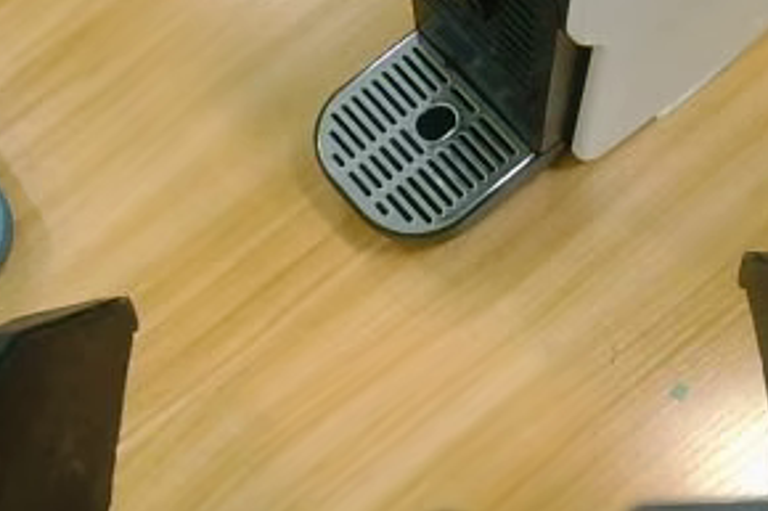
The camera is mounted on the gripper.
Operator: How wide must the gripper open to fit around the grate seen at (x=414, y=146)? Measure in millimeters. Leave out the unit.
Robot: 74
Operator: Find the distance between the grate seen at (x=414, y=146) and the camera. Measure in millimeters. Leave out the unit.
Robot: 347
